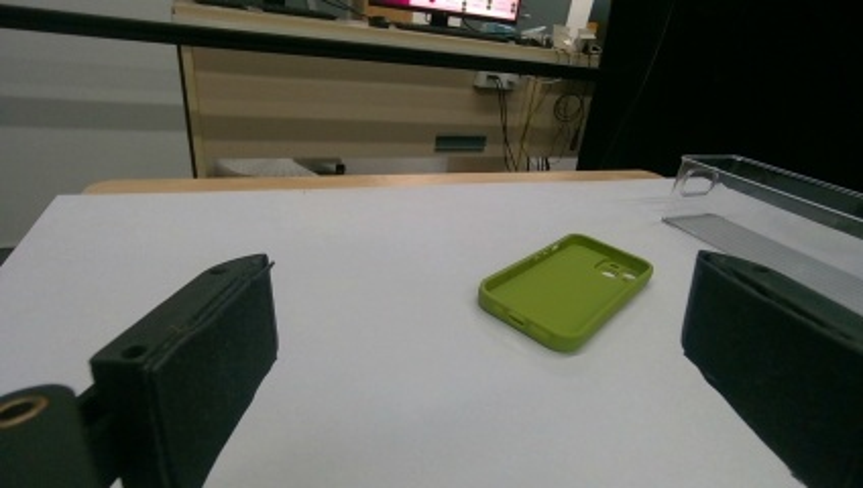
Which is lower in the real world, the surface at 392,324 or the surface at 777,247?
the surface at 392,324
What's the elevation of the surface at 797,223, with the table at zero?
2.0 inches
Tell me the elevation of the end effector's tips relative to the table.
4.3 inches
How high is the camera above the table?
6.5 inches
